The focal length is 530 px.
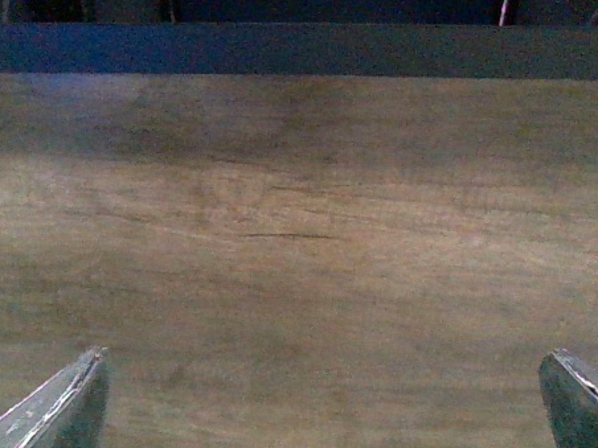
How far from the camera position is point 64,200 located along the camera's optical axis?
37.5 cm

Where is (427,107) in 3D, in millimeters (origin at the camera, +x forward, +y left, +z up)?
(340, -81, 73)

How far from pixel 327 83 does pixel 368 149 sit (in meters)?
0.052

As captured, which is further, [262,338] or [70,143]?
[262,338]

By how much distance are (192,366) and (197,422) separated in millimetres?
72

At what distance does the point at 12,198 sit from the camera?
0.374 m

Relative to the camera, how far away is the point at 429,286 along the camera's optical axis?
403 millimetres

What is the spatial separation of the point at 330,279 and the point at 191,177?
0.129 meters

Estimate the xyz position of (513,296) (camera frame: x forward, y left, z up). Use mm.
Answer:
(405, -164, -56)

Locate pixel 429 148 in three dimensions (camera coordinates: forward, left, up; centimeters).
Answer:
(35.2, -8.5, 4.9)

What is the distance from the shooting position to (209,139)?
1.158 ft

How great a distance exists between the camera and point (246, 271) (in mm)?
401

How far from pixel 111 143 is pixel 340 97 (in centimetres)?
15.6

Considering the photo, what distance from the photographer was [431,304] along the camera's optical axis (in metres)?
0.411

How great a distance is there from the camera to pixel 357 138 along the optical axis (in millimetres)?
350

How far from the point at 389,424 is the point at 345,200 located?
0.760 feet

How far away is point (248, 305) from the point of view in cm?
41.6

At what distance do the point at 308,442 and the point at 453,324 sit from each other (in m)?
0.185

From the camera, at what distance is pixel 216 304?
41.7 centimetres

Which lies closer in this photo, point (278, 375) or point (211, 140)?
point (211, 140)

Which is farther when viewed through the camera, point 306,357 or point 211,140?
point 306,357
